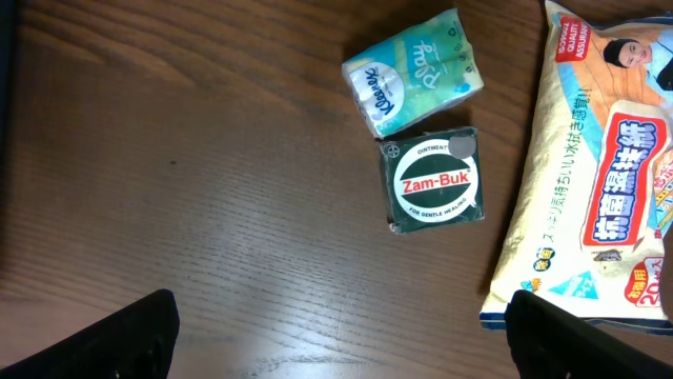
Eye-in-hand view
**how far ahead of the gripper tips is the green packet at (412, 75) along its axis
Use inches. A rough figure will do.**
6

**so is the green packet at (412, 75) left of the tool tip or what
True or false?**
false

